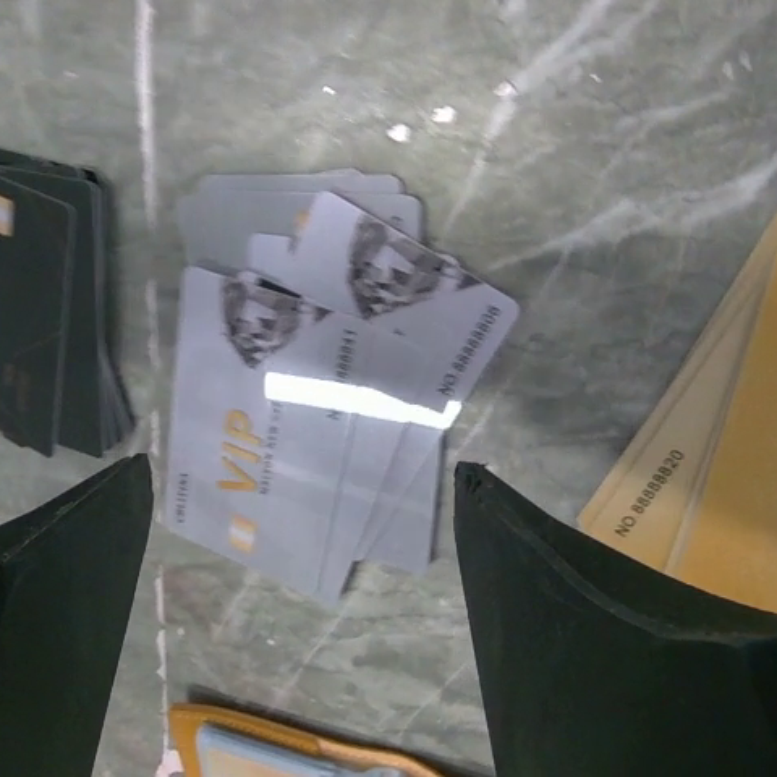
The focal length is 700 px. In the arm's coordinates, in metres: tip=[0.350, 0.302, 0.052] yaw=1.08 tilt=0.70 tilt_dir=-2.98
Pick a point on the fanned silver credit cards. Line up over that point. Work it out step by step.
Fanned silver credit cards: at (322, 405)
Where the gripper would land: (365, 418)
Offset right in the image ≈ -0.012 m
Offset up in the image ≈ 0.001 m
Image right, in the arm's axes = (cos(yaw), sin(yaw)) = (cos(1.08), sin(1.08)) = (0.471, 0.882)
Image up, in the arm's axes = (-sin(yaw), cos(yaw)) = (-0.882, 0.471)
Move = offset right * image right + offset up * image up = -0.012 * (0.471, 0.882) + 0.001 * (-0.882, 0.471) = (-0.007, -0.010) m
New position = tip + move = (0.350, 0.302) + (-0.007, -0.010) = (0.343, 0.292) m
Length of the move = sqrt((-0.007)^2 + (-0.010)^2) = 0.012 m
Lined up before the move (within 0.02 m)? 0.012 < 0.02, so yes
